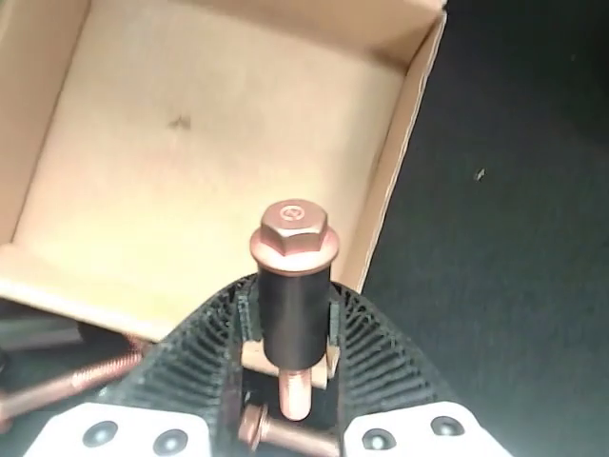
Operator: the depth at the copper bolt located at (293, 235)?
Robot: around 10.1 centimetres
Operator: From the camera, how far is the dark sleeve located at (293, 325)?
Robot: around 11.7 centimetres
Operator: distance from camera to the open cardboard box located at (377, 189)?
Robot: around 18.7 centimetres
